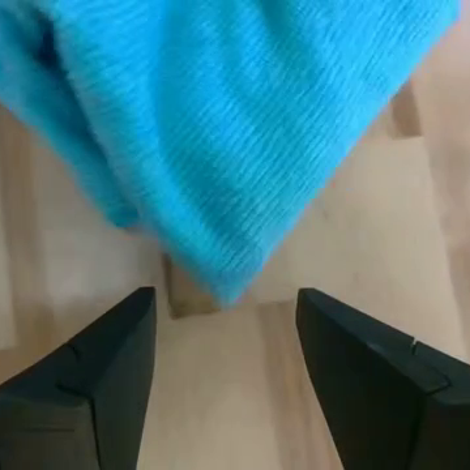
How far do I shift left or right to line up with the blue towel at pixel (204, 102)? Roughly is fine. 1cm left.
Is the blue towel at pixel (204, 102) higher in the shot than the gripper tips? Yes.
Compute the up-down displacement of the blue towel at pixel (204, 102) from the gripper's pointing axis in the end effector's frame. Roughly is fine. 5cm up.
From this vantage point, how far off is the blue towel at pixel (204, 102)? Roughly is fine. 10cm.
